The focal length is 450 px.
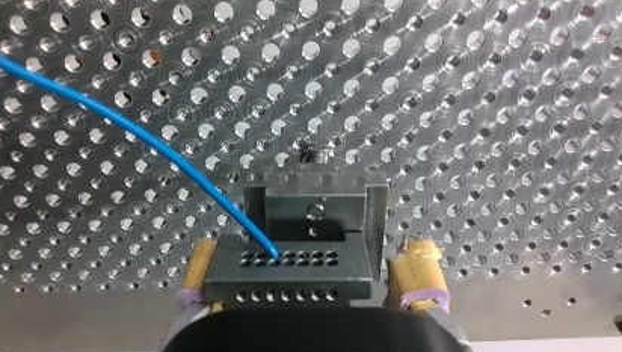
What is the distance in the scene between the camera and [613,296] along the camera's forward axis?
12.06 inches

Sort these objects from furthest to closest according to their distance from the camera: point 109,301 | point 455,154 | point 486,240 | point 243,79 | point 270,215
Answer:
point 109,301, point 486,240, point 455,154, point 243,79, point 270,215

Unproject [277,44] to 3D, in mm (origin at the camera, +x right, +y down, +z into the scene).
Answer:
(-17, -64, 225)

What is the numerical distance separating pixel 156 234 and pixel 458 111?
0.193m

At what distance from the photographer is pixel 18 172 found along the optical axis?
10.35 inches

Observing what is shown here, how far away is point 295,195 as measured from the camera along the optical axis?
0.388 ft

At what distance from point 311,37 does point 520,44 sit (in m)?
0.101

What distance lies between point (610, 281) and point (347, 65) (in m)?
0.230

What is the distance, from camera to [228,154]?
256 millimetres

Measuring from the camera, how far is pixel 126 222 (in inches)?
11.05

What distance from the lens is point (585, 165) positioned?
0.842 ft

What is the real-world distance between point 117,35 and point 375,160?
14.7 centimetres

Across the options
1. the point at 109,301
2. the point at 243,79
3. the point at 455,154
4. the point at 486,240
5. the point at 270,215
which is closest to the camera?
the point at 270,215

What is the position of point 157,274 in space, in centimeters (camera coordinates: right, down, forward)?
(-10.2, 6.5, 30.0)

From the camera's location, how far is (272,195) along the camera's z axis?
11.9 centimetres

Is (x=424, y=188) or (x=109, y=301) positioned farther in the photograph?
(x=109, y=301)

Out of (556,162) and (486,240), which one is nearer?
(556,162)

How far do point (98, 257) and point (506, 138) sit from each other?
0.258 meters

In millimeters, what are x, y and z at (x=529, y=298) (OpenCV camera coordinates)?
(148, 83, 308)

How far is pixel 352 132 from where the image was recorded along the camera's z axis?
248 millimetres

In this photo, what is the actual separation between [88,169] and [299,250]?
0.189 meters

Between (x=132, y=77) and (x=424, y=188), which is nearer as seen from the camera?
(x=132, y=77)

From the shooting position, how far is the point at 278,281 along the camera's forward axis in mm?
114
